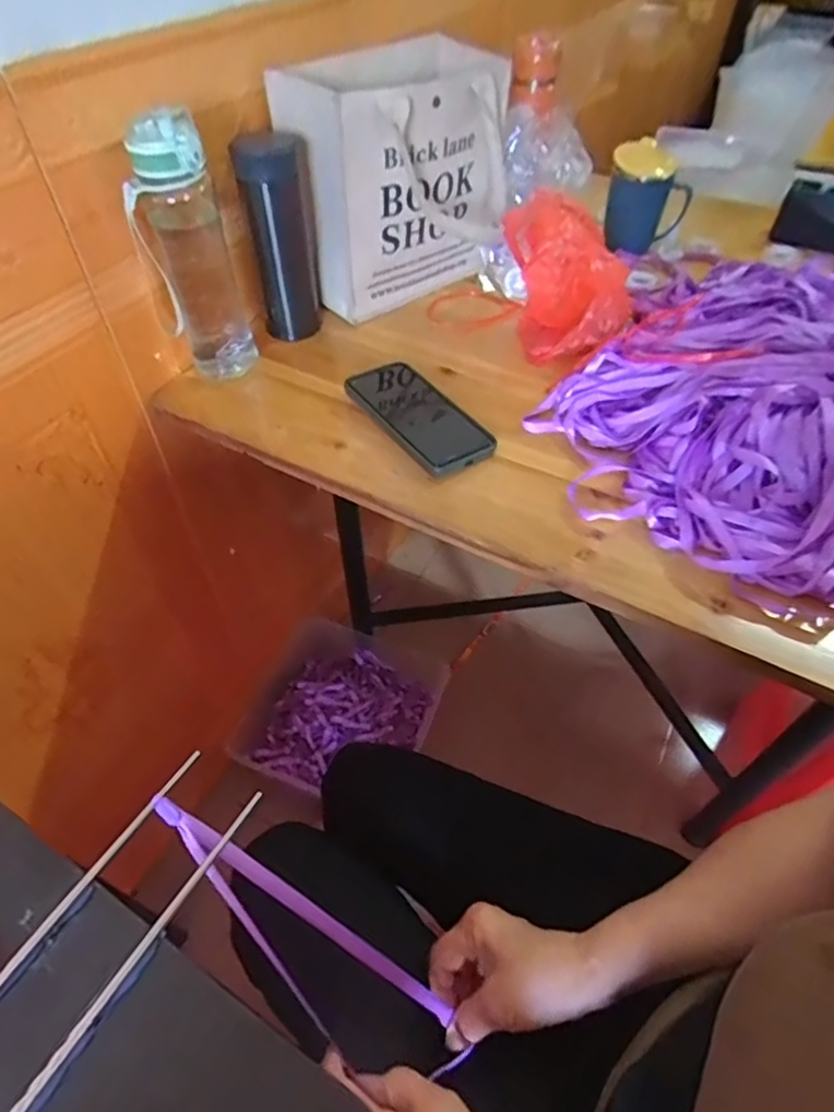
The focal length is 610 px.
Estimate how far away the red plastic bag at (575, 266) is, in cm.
63.9
